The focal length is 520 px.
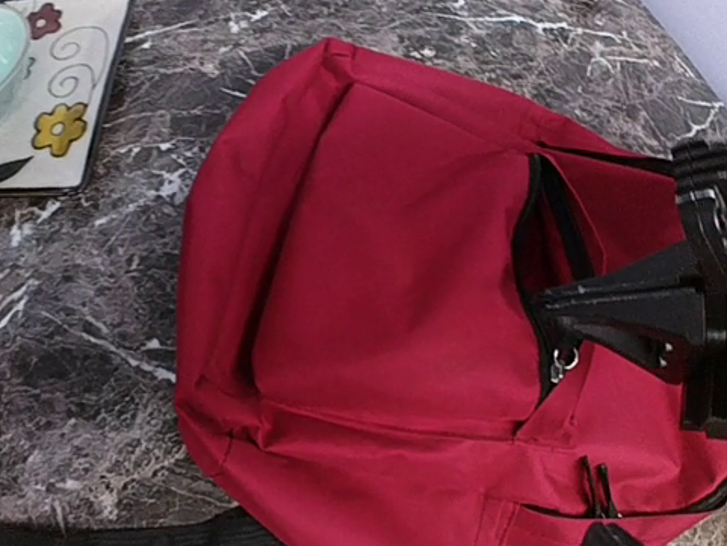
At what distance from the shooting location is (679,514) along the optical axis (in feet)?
0.862

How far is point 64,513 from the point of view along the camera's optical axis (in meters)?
0.242

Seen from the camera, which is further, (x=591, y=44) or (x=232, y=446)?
(x=591, y=44)

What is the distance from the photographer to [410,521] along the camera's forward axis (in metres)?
0.261

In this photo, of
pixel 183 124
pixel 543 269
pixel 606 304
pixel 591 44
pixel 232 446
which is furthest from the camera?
pixel 591 44

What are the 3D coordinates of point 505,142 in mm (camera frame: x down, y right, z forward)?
(-103, 112, 391)

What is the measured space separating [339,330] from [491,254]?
0.093m

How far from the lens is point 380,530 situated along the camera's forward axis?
9.89 inches

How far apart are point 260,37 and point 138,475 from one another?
1.163ft

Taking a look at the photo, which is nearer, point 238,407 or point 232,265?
point 238,407

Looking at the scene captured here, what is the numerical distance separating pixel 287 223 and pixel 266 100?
0.265ft

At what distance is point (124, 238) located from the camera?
0.316 metres

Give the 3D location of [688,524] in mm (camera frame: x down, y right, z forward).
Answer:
(162, 211, 264)

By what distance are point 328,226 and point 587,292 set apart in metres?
0.152

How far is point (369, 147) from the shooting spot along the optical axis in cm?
34.0

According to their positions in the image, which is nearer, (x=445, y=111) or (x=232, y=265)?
(x=232, y=265)

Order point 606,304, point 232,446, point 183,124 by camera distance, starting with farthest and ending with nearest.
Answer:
point 183,124
point 232,446
point 606,304

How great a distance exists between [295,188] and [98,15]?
0.831 ft

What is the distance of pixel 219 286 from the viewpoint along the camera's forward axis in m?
0.256

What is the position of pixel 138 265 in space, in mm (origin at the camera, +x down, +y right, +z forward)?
(-5, -144, 311)

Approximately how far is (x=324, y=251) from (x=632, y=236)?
0.245 m

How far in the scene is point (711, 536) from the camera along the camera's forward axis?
0.327 meters

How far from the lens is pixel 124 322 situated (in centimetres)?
29.5
